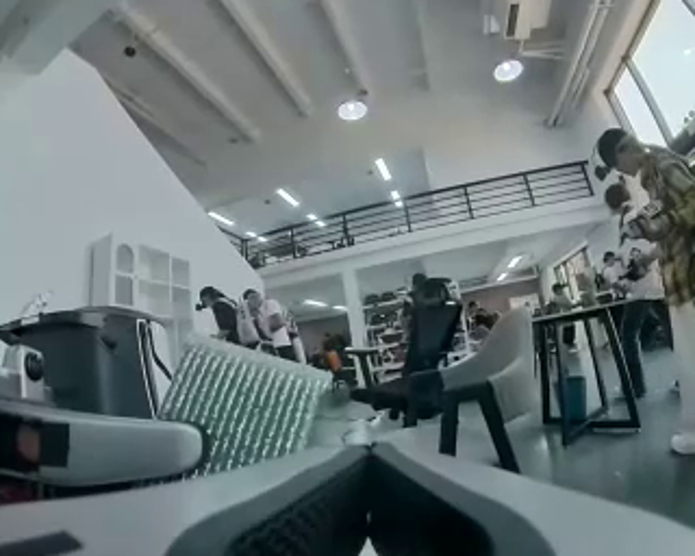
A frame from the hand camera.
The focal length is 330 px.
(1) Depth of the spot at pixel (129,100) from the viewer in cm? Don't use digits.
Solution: five hundred three centimetres
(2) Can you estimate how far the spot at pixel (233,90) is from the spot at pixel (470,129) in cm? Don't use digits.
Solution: four hundred eighty centimetres
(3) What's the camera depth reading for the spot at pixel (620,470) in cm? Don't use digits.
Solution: one hundred five centimetres
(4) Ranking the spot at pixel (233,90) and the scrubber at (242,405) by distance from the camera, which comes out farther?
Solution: the spot at pixel (233,90)
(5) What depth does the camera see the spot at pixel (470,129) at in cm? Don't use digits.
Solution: six hundred two centimetres
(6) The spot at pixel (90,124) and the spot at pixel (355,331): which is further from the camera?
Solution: the spot at pixel (355,331)
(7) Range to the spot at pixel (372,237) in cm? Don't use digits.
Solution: six hundred eighty-five centimetres
